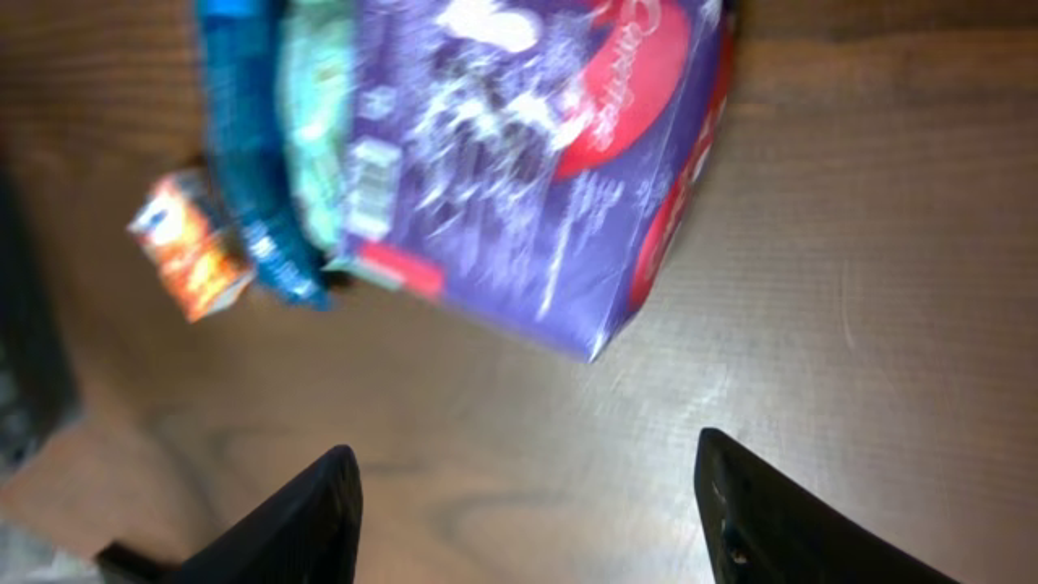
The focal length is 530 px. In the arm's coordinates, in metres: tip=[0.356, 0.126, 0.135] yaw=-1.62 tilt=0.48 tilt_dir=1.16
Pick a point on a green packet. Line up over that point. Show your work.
Green packet: pixel (315, 78)
Going straight down, the gripper lands at: (665, 296)
Error right in the picture ~ -0.136 m
Error up in the picture ~ 0.086 m
Picture right, in the arm's axes = (cos(yaw), sin(yaw)) = (cos(-1.62), sin(-1.62)) = (-0.049, -0.999)
Picture up, in the arm's axes = (-sin(yaw), cos(yaw)) = (0.999, -0.049)
Move = error right * picture right + error up * picture up = -0.136 * (-0.049, -0.999) + 0.086 * (0.999, -0.049) = (0.093, 0.132) m
Goal = tip + move = (0.356, 0.126) + (0.093, 0.132) = (0.449, 0.258) m
Length of the move = sqrt(0.093**2 + 0.132**2) = 0.161 m
Lined up before the move (within 0.02 m)? 0.161 >= 0.02, so no
